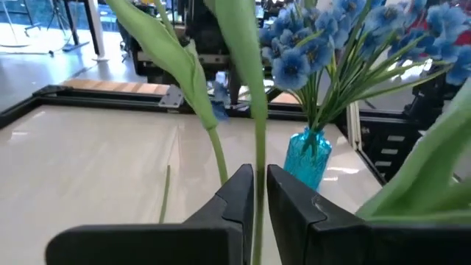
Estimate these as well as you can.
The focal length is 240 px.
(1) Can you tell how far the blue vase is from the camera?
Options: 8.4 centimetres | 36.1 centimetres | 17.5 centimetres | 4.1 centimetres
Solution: 36.1 centimetres
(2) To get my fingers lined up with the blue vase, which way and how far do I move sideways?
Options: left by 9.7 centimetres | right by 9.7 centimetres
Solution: right by 9.7 centimetres
